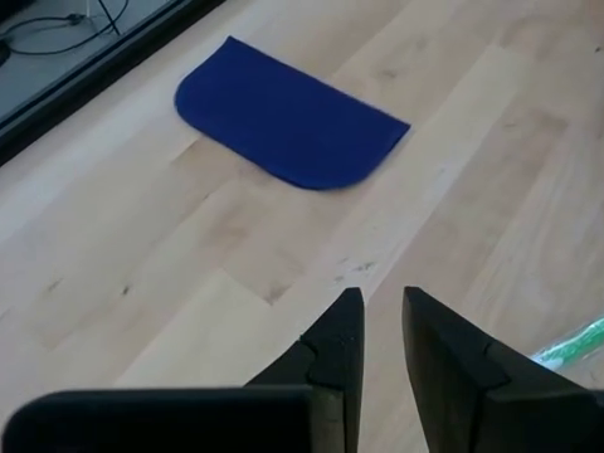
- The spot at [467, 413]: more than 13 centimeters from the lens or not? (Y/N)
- N
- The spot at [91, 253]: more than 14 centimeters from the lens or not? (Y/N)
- Y
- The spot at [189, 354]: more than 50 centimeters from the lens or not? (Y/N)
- N
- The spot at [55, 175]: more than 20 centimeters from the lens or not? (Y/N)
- Y
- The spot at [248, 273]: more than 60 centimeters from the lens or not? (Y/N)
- N
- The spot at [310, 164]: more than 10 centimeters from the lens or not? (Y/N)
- Y
